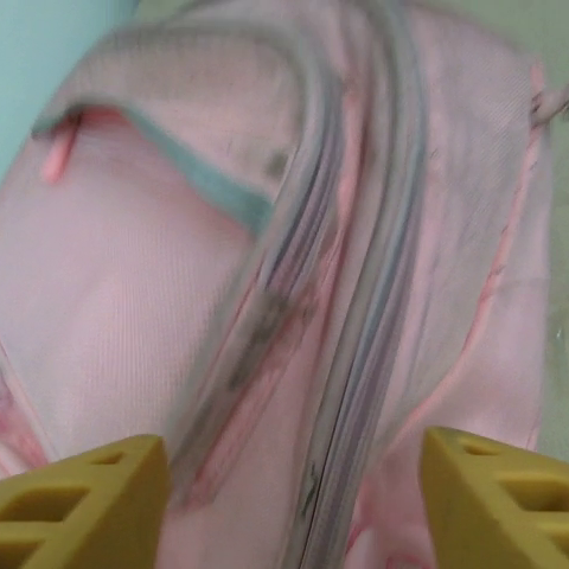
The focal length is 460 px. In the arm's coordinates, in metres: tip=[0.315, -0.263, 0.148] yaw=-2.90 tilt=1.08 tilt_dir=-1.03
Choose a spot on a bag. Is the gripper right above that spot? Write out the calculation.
Bag: pixel (368, 293)
Going straight down, the gripper lands at: (313, 459)
Error right in the picture ≈ 0.019 m
Error up in the picture ≈ 0.034 m
Picture right, in the arm's axes = (cos(yaw), sin(yaw)) = (cos(-2.90), sin(-2.90)) = (-0.971, -0.239)
Picture up, in the arm's axes = (-sin(yaw), cos(yaw)) = (0.239, -0.971)
Move = error right × picture right + error up × picture up = 0.019 × (-0.971, -0.239) + 0.034 × (0.239, -0.971) = (-0.010, -0.038) m
New position = tip + move = (0.315, -0.263) + (-0.010, -0.038) = (0.305, -0.301) m
Distance to move = √((-0.010)² + (-0.038)²) = 0.039 m
Lined up (within 0.02 m)? 0.039 ≥ 0.02, so no
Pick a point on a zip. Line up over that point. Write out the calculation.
Zip: pixel (355, 420)
Going straight down, the gripper lands at: (313, 459)
Error right in the picture ≈ 0.010 m
Error up in the picture ≈ 0.007 m
Picture right, in the arm's axes = (cos(yaw), sin(yaw)) = (cos(-2.90), sin(-2.90)) = (-0.971, -0.239)
Picture up, in the arm's axes = (-sin(yaw), cos(yaw)) = (0.239, -0.971)
Move = error right × picture right + error up × picture up = 0.010 × (-0.971, -0.239) + 0.007 × (0.239, -0.971) = (-0.008, -0.009) m
New position = tip + move = (0.315, -0.263) + (-0.008, -0.009) = (0.307, -0.272) m
Distance to move = √((-0.008)² + (-0.009)²) = 0.012 m
Lined up before moving (within 0.02 m)? 0.012 < 0.02, so yes
